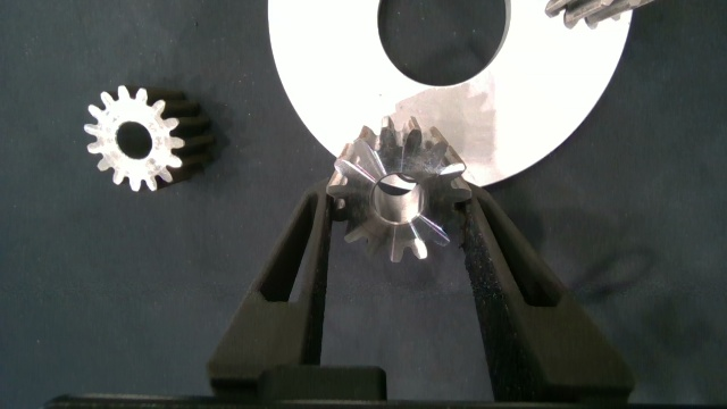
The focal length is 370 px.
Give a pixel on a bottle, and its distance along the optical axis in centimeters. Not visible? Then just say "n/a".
n/a

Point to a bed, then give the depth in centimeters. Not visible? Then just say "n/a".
n/a

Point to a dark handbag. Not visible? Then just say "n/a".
n/a

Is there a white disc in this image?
yep

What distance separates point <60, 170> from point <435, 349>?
20.9 cm

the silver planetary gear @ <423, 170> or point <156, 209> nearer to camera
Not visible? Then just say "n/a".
the silver planetary gear @ <423, 170>

